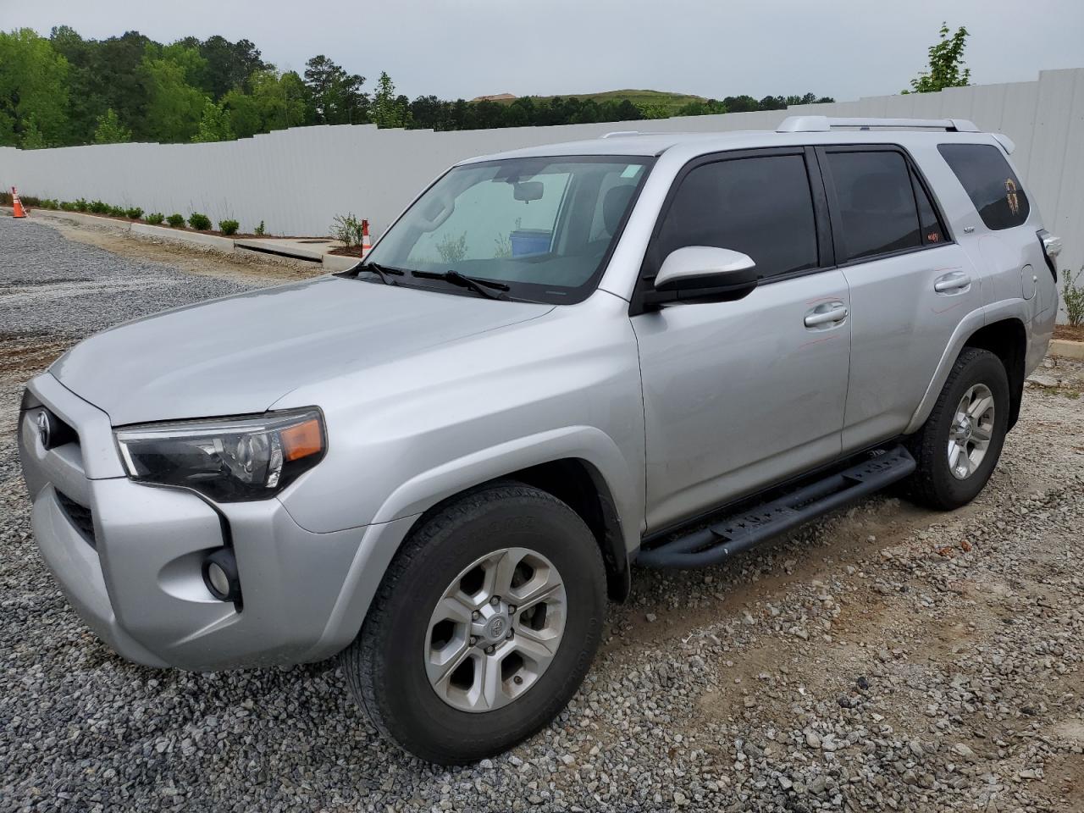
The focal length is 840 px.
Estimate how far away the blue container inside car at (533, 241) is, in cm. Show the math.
Edge pixels: (509, 239), (552, 237)
Real size ≈ 16.8 cm
Apparent size = √((552 - 509)² + (239 - 237)²) = 43 px
Depth = focal length × real size / apparent size = 840 × 16.8 / 43 = 328.2 cm
